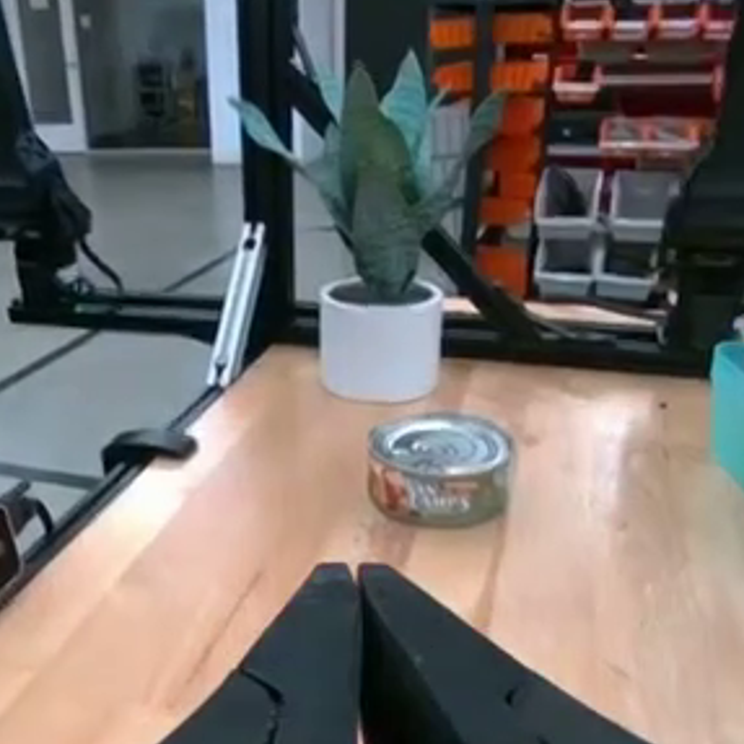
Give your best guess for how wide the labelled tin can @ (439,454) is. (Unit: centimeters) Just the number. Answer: 7.8
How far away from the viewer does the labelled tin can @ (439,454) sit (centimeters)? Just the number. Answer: 47.8
